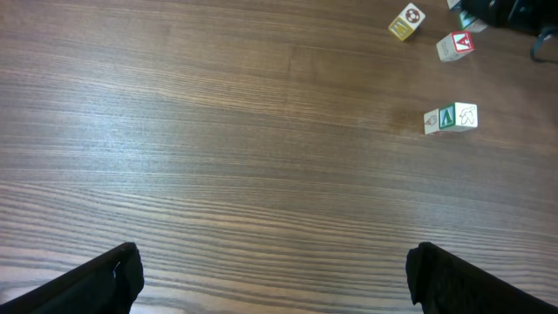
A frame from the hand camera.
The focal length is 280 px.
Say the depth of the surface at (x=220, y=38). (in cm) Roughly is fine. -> 38 cm
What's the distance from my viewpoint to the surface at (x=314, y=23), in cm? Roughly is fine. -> 40 cm
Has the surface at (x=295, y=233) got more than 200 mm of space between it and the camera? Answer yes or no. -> yes
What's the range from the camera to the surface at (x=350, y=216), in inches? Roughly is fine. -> 15 in
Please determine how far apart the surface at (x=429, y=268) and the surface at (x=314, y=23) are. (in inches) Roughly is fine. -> 15 in
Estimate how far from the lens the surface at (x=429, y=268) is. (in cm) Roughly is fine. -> 9 cm
